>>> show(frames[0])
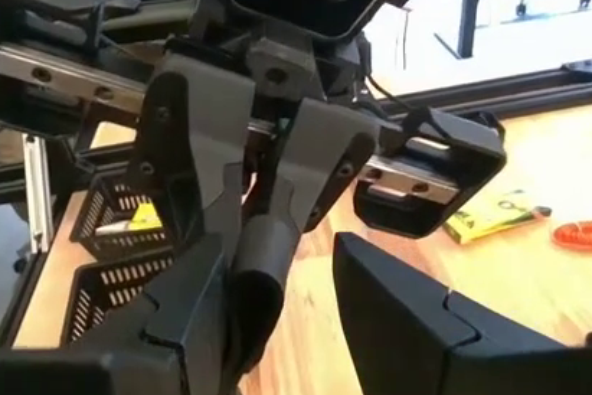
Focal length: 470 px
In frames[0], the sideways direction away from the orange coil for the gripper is left.
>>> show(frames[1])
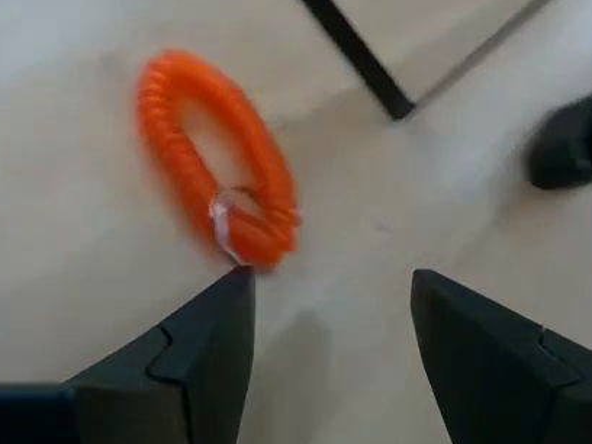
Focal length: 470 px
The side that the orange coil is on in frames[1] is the left.
